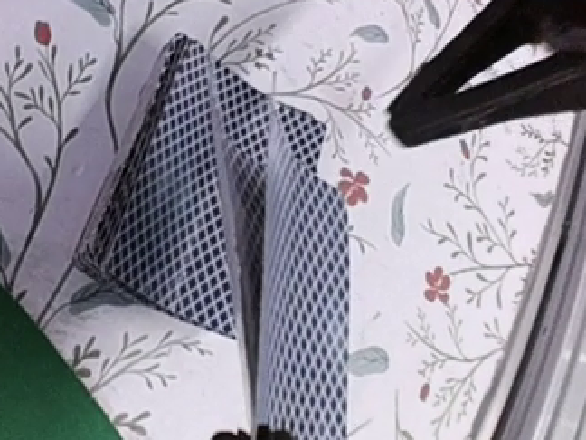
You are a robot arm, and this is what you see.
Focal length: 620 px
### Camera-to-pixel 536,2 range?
Maybe 18.1 cm.

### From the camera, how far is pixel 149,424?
Close to 18.7 cm.

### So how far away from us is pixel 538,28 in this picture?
Looks like 18.0 cm.

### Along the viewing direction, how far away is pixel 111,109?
Somewhere near 20.2 cm.

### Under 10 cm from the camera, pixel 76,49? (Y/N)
N

